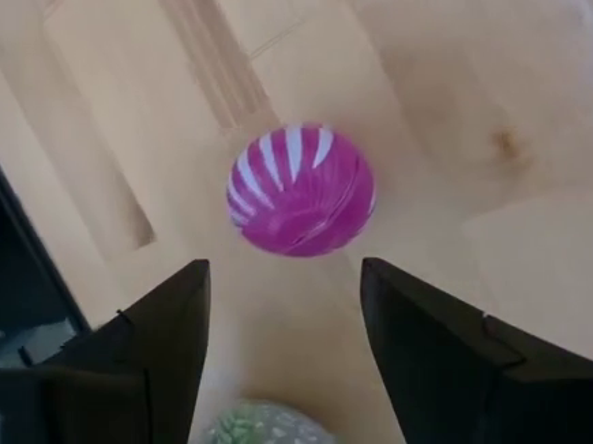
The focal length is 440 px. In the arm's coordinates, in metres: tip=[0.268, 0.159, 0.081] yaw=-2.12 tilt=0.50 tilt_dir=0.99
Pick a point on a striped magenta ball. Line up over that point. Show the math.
Striped magenta ball: pixel (301, 189)
Going straight down, the gripper lands at: (339, 216)
Gap right in the picture ≈ -0.012 m
Gap up in the picture ≈ 0.009 m
Picture right, in the arm's axes = (cos(yaw), sin(yaw)) = (cos(-2.12), sin(-2.12)) = (-0.522, -0.853)
Picture up, in the arm's axes = (-sin(yaw), cos(yaw)) = (0.853, -0.522)
Move = gap right · picture right + gap up · picture up = -0.012 · (-0.522, -0.853) + 0.009 · (0.853, -0.522) = (0.014, 0.006) m
New position = tip + move = (0.268, 0.159) + (0.014, 0.006) = (0.282, 0.165) m
Distance to move = √(0.014² + 0.006²) = 0.015 m
Lined up before the move (within 0.02 m)? 0.015 < 0.02, so yes
